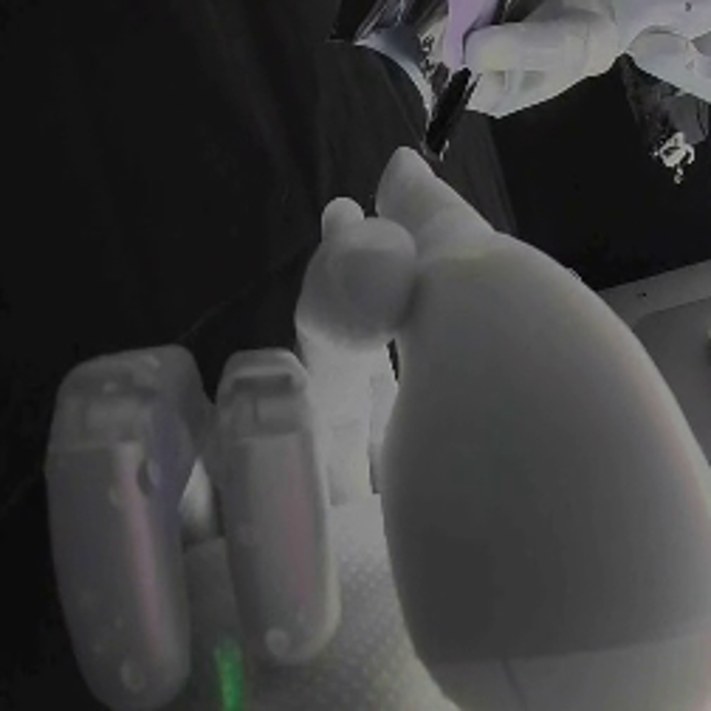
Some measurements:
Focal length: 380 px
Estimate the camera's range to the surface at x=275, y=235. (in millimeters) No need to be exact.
761 mm

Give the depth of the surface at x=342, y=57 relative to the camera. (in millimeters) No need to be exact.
1014 mm

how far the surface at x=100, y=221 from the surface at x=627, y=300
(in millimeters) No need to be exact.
2875 mm

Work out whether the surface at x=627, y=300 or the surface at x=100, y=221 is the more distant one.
the surface at x=627, y=300

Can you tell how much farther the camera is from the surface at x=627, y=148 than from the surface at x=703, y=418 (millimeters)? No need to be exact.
583 mm

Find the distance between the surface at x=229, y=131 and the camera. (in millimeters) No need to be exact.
673 mm

